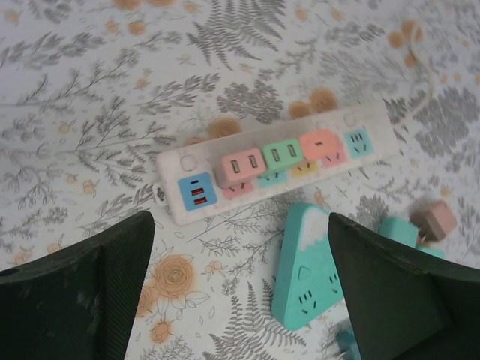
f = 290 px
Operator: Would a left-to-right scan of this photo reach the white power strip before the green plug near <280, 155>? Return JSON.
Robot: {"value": "yes"}
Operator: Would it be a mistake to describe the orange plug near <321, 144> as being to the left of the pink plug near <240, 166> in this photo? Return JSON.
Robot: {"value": "yes"}
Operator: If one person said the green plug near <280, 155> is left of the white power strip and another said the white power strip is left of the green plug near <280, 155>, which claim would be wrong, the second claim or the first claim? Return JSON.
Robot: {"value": "the first claim"}
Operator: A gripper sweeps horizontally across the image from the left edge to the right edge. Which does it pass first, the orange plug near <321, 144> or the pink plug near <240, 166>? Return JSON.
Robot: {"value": "the pink plug"}
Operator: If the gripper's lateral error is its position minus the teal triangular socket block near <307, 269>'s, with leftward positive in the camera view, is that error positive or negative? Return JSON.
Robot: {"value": "positive"}
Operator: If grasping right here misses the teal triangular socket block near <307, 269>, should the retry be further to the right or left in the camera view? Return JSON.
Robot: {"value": "right"}
